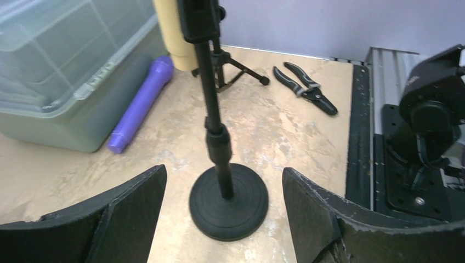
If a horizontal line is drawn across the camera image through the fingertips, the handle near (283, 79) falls above it.
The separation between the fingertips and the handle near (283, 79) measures 375 mm.
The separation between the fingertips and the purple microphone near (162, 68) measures 393 mm.
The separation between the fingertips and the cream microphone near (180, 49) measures 115 mm.
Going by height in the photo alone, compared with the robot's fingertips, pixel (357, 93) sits higher.
